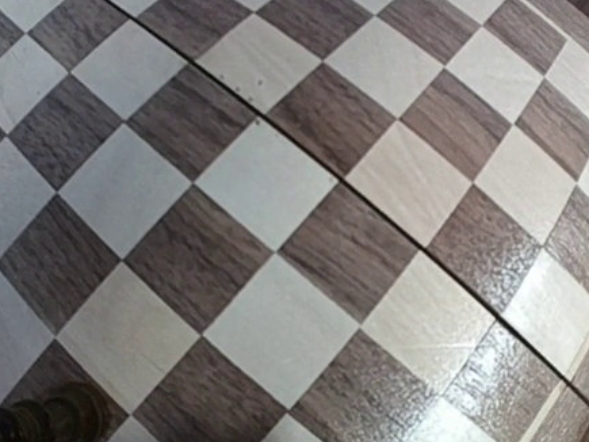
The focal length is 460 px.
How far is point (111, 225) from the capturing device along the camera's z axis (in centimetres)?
12.3

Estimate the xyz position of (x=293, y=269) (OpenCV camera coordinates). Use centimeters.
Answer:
(0.0, 1.3, 12.3)

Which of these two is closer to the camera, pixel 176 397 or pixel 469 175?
pixel 176 397

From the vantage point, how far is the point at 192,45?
0.141m

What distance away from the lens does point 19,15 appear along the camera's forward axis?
5.58 inches

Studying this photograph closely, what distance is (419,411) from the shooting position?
0.114 meters

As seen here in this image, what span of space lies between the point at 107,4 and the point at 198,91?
0.055 meters

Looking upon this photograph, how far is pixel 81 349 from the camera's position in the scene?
11.3cm

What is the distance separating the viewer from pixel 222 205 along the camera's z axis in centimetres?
12.6

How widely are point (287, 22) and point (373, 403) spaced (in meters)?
0.122

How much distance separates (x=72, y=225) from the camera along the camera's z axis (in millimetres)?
122

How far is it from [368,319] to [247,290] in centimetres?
3.4

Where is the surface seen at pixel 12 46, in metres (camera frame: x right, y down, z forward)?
(-0.103, -0.065, 0.138)

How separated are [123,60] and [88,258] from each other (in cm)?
6.6

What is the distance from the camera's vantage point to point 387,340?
119mm

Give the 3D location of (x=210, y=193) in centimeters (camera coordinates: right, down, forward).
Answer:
(-2.4, -0.8, 12.7)

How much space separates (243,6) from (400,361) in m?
0.125

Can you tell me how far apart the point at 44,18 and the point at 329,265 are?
136 millimetres

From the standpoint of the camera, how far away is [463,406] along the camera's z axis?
11.5 cm
